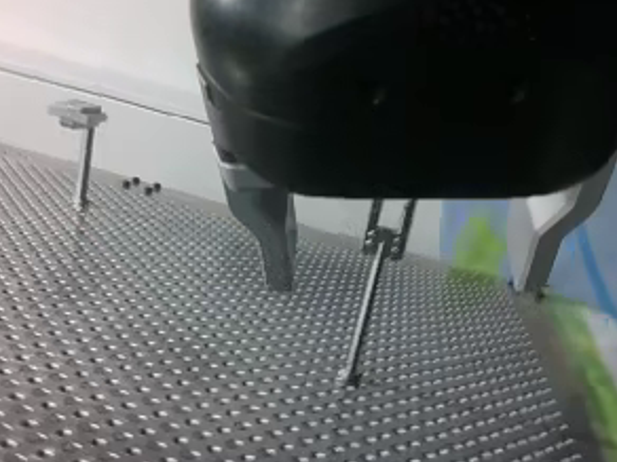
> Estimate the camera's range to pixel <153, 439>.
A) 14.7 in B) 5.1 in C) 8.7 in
A
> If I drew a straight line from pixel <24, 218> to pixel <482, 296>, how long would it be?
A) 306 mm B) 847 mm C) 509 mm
C
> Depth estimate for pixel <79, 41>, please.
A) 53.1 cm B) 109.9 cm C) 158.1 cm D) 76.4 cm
C
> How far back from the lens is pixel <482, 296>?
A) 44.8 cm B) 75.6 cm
B
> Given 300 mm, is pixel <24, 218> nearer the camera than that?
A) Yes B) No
B
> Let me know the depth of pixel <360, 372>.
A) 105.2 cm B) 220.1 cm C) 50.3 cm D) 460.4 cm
C
